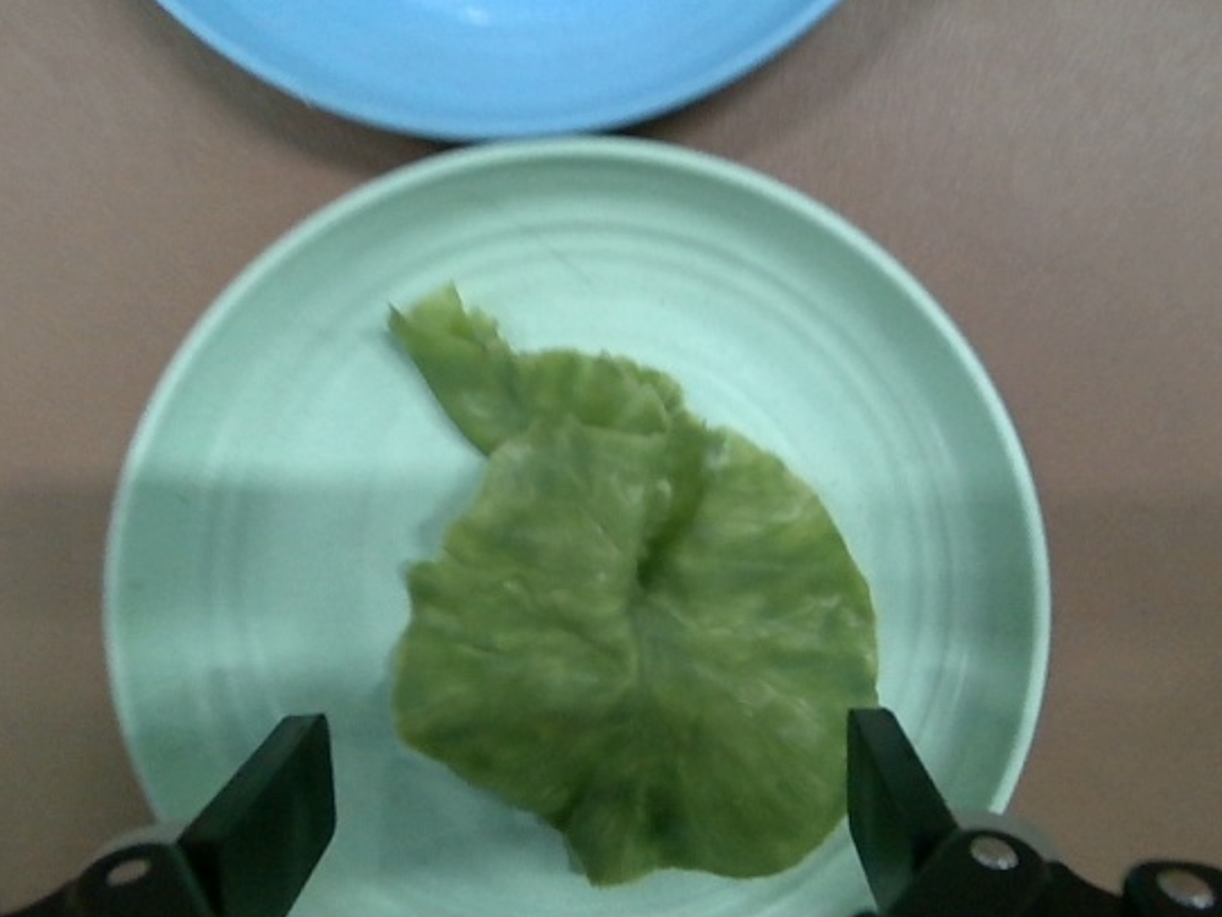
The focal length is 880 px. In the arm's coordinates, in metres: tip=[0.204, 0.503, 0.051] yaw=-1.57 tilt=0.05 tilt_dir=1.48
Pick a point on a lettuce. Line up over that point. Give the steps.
Lettuce: pixel (635, 653)
Where the gripper would land: (604, 663)
Error right in the image ≈ 0.007 m
Error up in the image ≈ 0.002 m
Image right, in the arm's axes = (cos(yaw), sin(yaw)) = (cos(-1.57), sin(-1.57)) = (0.001, -1.000)
Image up, in the arm's axes = (-sin(yaw), cos(yaw)) = (1.000, 0.001)
Move = error right × image right + error up × image up = 0.007 × (0.001, -1.000) + 0.002 × (1.000, 0.001) = (0.002, -0.007) m
Goal = tip + move = (0.204, 0.503) + (0.002, -0.007) = (0.206, 0.496) m
Length of the move = √(0.002² + (-0.007)²) = 0.007 m
Lined up to begin with (within 0.02 m)? 0.007 < 0.02, so yes
